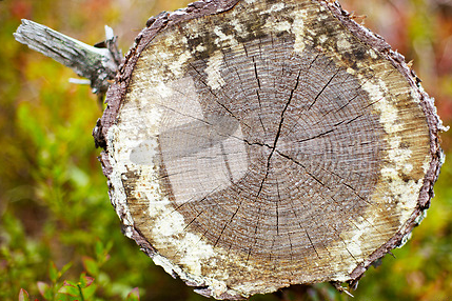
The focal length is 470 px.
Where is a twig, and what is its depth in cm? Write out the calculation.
Position in the image: (75, 53)
Edges: (17, 29), (117, 71)
Apparent span = sqrt((117 - 17)^2 + (71 - 29)^2) = 108 px
Physical span: about 8.4 cm
Depth = focal length * physical span / apparent span = 470 * 8.4 / 108 = 36.6 cm
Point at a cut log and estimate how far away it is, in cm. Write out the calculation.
Position in the image: (268, 143)
Edges: (97, 127), (441, 159)
Apparent span = sqrt((441 - 97)^2 + (159 - 127)^2) = 345 px
Physical span: about 23.9 cm
Depth = focal length * physical span / apparent span = 470 * 23.9 / 345 = 32.6 cm
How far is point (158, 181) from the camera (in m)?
0.324
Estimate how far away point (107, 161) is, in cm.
32.3
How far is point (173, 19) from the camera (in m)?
0.318
